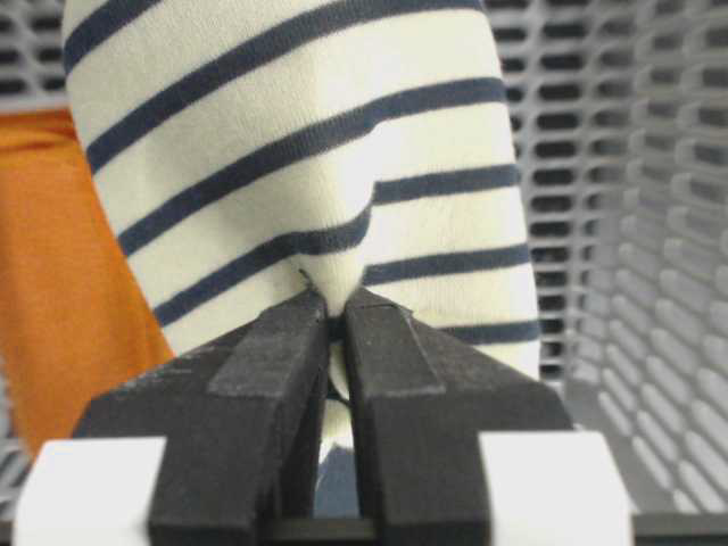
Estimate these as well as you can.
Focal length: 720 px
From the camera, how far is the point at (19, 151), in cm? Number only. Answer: 27.8
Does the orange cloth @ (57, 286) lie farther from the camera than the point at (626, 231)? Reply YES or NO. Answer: NO
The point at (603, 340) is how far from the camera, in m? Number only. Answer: 0.368
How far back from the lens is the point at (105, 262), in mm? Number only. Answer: 290
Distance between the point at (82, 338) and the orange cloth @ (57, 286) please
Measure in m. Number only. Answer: 0.024
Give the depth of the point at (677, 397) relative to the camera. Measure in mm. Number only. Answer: 311
